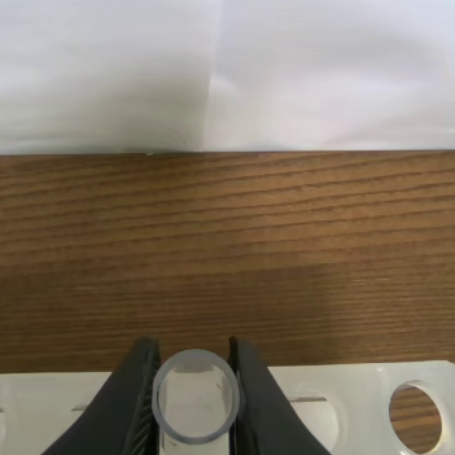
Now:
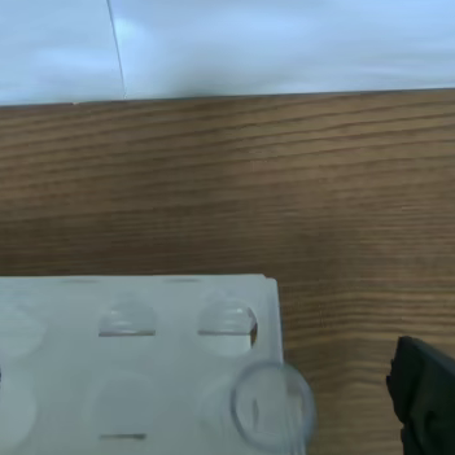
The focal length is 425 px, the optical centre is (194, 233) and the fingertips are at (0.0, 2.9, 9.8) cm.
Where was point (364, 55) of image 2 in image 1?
out of view
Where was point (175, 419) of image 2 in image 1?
out of view
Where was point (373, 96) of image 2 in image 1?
[453, 155]
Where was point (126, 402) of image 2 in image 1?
out of view
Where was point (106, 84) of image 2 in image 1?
[185, 136]
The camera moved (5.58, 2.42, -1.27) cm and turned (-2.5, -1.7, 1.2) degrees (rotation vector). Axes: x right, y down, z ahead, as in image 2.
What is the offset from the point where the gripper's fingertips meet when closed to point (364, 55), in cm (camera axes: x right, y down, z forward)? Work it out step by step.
Match in image 1: out of view, so can't triangulate
Depth: about 24.8 cm
Right of the camera = (x - centre x) * depth / focal length = (364 - 194) * 24.8 / 425 = 9.9 cm
Down from the camera = (y - centre y) * depth / focal length = (55 - 233) * 24.8 / 425 = -10.4 cm
Offset = (right, down, depth) - fingertips = (9.9, -10.4, 24.8) - (0.0, 2.9, 9.8) = (9.9, -13.3, 15.0) cm
Between the fingers? no
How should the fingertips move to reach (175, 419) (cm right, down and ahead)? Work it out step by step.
Match in image 1: out of view, so can't triangulate
Depth: about 11.8 cm
Right of the camera = (x - centre x) * depth / focal length = (175 - 194) * 11.8 / 425 = -0.5 cm
Down from the camera = (y - centre y) * depth / focal length = (419 - 233) * 11.8 / 425 = 5.2 cm
Offset = (right, down, depth) - fingertips = (-0.5, 5.2, 11.8) - (0.0, 2.9, 9.8) = (-0.5, 2.3, 2.0) cm
Between the fingers? no
